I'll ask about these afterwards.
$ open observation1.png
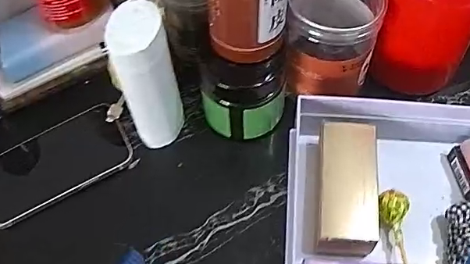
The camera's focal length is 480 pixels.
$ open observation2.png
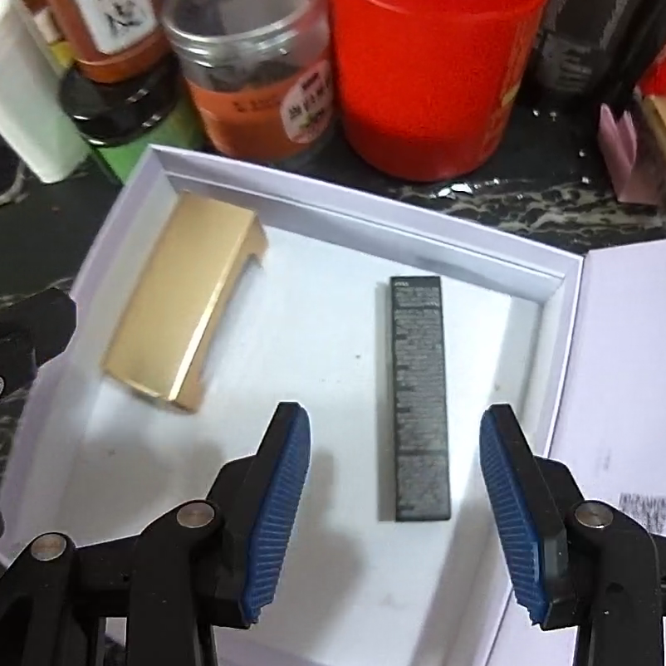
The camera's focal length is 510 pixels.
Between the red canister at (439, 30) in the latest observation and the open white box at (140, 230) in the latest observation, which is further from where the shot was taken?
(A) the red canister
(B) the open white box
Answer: B
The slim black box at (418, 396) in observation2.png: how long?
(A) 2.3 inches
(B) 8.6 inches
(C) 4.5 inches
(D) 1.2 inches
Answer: C
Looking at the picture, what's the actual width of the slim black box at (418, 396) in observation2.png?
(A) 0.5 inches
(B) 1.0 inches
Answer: B
